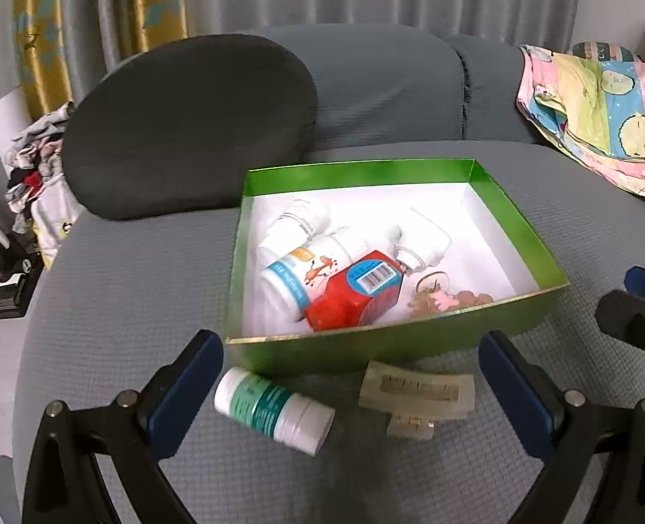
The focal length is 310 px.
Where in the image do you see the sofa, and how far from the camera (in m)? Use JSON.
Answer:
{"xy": [103, 299], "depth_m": 0.283}

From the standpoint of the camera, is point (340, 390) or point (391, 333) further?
point (340, 390)

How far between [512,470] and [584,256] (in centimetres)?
30.5

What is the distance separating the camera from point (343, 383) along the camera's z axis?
8.99 inches

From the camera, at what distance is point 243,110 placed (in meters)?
0.338

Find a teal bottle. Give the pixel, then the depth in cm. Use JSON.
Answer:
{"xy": [273, 411], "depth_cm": 18.3}

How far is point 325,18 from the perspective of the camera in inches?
27.97

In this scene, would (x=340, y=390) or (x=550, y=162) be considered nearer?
(x=340, y=390)

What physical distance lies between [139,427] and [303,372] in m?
0.172

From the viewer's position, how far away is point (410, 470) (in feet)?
0.577

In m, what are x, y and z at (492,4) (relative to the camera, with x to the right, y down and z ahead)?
(0.602, -0.959, 0.701)

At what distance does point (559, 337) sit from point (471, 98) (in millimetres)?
507

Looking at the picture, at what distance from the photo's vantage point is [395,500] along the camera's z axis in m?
0.161

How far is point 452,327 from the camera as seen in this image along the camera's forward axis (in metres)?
0.200

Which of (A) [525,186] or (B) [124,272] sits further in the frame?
(A) [525,186]

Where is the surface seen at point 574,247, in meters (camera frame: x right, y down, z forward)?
(0.342, -0.015, 0.315)

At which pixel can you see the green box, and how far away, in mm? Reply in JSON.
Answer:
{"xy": [394, 344], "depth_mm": 206}

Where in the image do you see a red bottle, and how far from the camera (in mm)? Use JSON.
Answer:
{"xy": [354, 291], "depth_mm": 230}

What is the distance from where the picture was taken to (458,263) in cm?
30.5

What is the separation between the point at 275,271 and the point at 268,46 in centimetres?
34.7

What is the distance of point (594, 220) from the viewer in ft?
1.173
